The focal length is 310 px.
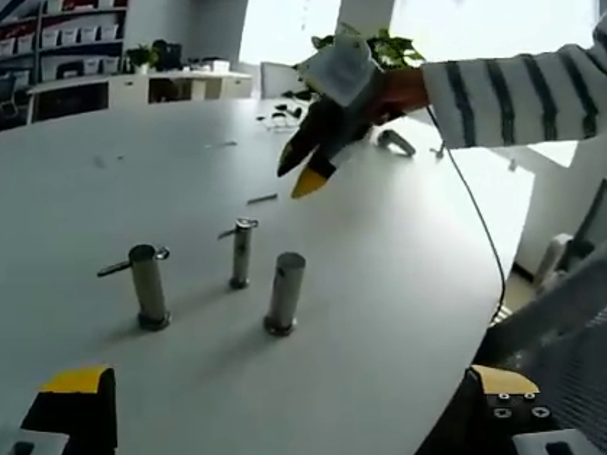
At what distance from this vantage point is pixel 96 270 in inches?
9.37

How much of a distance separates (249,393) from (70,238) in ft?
0.84

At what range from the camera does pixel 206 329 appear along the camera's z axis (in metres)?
0.22

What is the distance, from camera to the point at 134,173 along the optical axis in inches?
16.97

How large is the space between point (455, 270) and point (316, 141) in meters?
0.24

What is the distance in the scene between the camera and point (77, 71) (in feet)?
11.09

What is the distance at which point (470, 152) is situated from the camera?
1281 millimetres

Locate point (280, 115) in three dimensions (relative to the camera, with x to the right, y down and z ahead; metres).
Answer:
(-0.058, -0.295, 0.766)

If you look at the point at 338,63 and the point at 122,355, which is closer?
the point at 122,355

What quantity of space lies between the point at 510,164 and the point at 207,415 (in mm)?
1686

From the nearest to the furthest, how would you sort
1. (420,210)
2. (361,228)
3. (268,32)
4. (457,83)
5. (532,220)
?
1. (457,83)
2. (361,228)
3. (420,210)
4. (532,220)
5. (268,32)

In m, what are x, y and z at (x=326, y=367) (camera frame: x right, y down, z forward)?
(0.018, 0.102, 0.208)

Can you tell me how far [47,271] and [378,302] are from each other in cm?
32.7

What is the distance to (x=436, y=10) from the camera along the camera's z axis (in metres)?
1.93

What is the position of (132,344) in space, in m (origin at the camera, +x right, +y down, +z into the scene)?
(-0.123, 0.084, 0.186)

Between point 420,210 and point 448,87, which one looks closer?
point 448,87

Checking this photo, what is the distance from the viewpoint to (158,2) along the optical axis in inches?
146.49

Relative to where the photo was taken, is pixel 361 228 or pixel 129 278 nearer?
pixel 129 278

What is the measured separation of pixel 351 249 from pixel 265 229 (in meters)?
0.10

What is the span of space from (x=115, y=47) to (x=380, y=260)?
5385mm

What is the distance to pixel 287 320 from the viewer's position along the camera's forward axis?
22.2 cm

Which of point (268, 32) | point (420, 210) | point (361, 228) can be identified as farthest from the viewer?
point (268, 32)

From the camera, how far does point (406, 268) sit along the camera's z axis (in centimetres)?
34.1
